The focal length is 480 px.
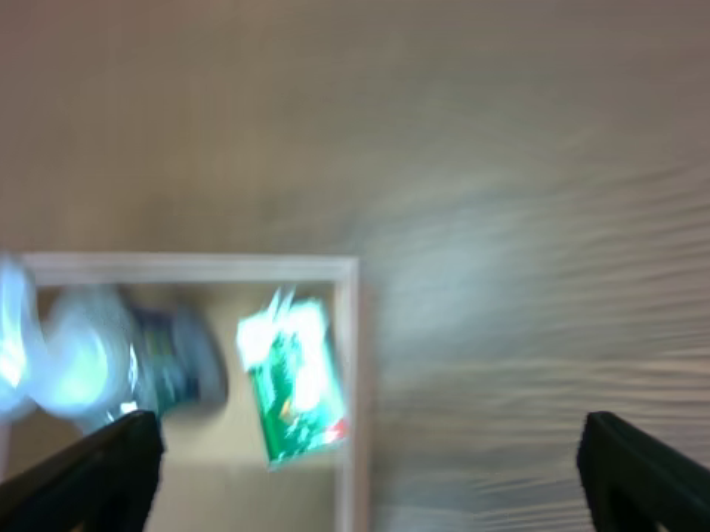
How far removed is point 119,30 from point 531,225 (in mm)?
359

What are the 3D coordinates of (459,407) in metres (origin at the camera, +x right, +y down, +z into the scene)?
(0.067, 0.091, 0.307)

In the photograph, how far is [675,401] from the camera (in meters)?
0.291

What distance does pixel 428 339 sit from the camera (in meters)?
0.317

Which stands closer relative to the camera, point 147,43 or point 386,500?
point 386,500

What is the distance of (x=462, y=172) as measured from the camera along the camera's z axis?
0.333 metres

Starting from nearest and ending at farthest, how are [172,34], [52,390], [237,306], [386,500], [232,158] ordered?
[52,390], [386,500], [237,306], [232,158], [172,34]

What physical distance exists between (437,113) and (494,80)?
0.048m

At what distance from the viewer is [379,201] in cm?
33.7

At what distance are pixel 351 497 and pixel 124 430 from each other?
0.254 metres

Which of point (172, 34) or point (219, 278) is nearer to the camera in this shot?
point (219, 278)

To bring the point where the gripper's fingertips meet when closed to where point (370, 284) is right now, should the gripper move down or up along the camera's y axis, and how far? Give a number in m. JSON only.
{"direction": "up", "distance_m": 0.022}

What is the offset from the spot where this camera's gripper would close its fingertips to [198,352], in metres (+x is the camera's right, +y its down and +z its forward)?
(-0.097, 0.019, 0.202)

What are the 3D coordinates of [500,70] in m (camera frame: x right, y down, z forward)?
(0.105, -0.141, 0.342)

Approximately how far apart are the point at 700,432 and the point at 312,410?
0.776 ft

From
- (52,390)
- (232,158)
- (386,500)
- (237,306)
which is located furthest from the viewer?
(232,158)

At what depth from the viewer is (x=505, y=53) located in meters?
0.343

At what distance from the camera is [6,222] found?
0.373 meters

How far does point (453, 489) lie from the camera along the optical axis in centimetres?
29.9

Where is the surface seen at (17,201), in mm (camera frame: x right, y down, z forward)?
(-263, -50, 375)

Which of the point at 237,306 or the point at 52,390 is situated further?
the point at 237,306

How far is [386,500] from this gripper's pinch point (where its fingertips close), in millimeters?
238

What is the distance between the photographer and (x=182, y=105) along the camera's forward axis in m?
0.370

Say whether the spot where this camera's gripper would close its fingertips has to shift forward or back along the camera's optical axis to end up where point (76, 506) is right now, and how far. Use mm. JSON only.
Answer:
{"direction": "back", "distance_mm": 24}

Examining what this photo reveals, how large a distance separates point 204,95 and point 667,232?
0.344 meters

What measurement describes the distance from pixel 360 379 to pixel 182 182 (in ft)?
0.639

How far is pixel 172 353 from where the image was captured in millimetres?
260
